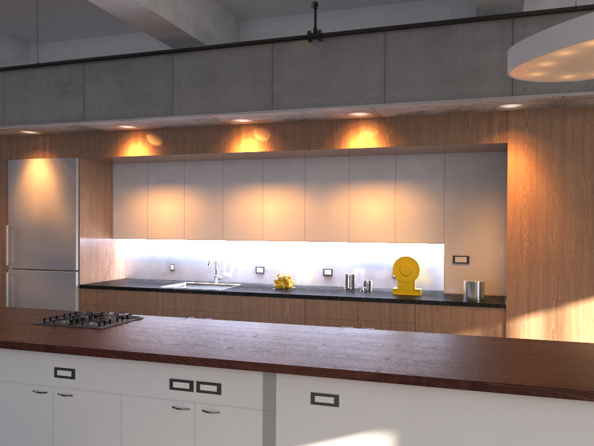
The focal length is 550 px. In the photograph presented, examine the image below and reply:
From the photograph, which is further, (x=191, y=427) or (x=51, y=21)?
(x=51, y=21)

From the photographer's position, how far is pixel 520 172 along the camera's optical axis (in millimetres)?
4616

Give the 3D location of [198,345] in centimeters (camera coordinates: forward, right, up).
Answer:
(344, -61, -76)

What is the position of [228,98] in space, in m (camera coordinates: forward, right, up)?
(5.01, -0.62, 1.12)

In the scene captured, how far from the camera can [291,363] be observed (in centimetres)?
298

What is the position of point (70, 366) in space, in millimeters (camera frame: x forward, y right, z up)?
(3571, -1451, -920)

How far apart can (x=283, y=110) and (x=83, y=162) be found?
266 centimetres

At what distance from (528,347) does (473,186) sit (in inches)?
89.5

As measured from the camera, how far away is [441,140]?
4.85m

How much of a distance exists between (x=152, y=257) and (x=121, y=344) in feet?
11.0

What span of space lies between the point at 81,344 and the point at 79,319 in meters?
0.99

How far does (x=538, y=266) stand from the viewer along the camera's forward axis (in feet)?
15.0

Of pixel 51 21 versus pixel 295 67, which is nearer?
pixel 295 67

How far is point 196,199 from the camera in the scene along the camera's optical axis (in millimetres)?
6288

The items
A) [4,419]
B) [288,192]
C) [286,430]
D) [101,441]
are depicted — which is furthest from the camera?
[288,192]

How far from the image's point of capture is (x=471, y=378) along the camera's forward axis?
2665mm

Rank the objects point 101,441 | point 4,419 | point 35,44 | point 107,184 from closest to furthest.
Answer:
point 101,441, point 4,419, point 107,184, point 35,44

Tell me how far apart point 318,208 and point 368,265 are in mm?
813

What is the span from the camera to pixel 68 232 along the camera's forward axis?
20.2 feet

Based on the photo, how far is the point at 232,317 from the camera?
18.1ft

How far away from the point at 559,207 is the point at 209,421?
3.27 m

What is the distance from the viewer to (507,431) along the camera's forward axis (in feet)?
8.79

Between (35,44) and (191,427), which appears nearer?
(191,427)
